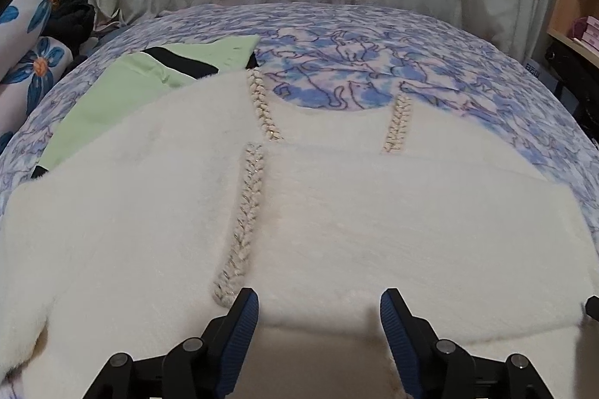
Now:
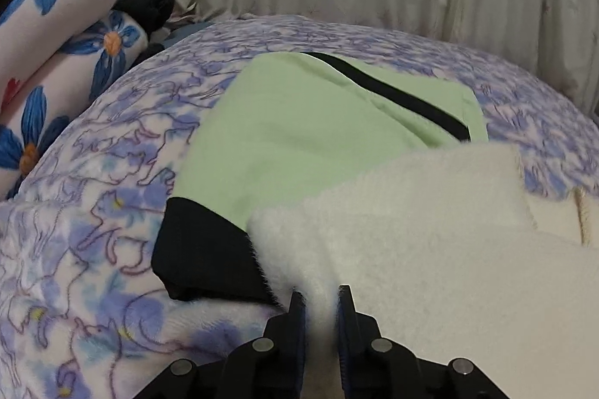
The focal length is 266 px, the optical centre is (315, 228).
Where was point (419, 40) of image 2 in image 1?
[308, 6]
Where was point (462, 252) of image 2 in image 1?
[131, 160]
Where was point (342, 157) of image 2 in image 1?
[111, 122]
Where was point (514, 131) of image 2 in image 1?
[347, 63]
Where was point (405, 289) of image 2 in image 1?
[90, 187]
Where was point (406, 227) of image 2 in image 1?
[106, 153]
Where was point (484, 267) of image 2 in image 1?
[143, 167]
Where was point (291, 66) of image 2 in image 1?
[124, 65]
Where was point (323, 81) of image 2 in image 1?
[135, 71]
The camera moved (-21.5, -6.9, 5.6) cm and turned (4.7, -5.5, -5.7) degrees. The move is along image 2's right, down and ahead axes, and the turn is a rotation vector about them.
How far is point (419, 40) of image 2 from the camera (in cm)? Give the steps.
In image 1: (308, 6)
Lens distortion: too large to triangulate
Estimated depth ≈ 64.4 cm
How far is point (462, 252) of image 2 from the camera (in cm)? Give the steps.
In image 1: (131, 160)
Lens distortion: too large to triangulate
Estimated depth ≈ 13.9 cm
